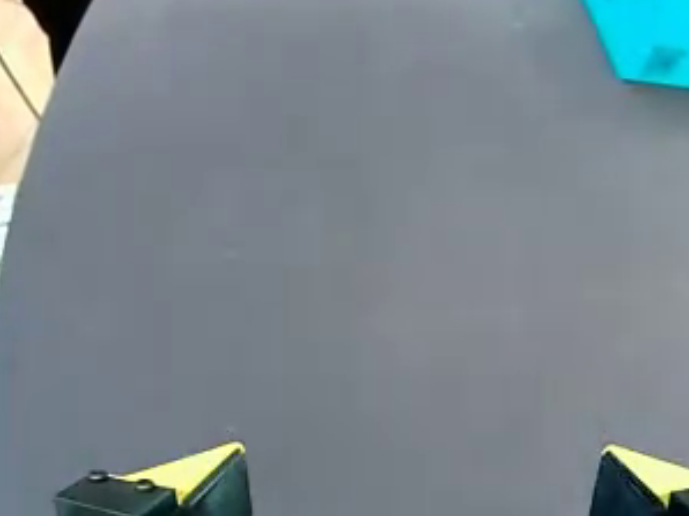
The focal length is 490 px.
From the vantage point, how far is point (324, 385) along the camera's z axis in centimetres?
34.2

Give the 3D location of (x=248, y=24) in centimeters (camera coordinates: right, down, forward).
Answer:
(-11.5, -25.8, 49.4)

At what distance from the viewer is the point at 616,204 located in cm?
37.6

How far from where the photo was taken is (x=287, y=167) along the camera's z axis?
0.414m

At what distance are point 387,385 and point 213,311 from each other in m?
0.145

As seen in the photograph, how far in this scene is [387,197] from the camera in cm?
39.4

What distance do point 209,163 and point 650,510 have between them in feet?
1.373

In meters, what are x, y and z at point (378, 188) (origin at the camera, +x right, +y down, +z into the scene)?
(0.027, -0.057, 0.399)

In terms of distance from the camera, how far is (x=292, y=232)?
1.279 ft

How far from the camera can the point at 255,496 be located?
1.035ft

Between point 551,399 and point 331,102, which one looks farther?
point 331,102

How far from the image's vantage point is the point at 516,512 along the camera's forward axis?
0.293m

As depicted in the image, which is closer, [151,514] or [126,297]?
[151,514]

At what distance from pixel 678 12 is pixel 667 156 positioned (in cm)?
14.6

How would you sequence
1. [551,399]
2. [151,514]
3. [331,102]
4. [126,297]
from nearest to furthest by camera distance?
1. [151,514]
2. [551,399]
3. [126,297]
4. [331,102]

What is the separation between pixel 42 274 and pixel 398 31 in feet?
1.400

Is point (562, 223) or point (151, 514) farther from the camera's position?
point (562, 223)

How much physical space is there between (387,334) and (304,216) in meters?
0.118

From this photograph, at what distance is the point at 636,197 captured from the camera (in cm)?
37.7

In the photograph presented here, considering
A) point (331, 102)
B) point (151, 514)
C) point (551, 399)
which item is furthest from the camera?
point (331, 102)

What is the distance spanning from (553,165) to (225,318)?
0.304 meters

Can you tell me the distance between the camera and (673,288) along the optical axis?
1.125ft

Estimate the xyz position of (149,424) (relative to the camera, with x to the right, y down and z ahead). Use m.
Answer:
(-0.155, 0.124, 0.340)
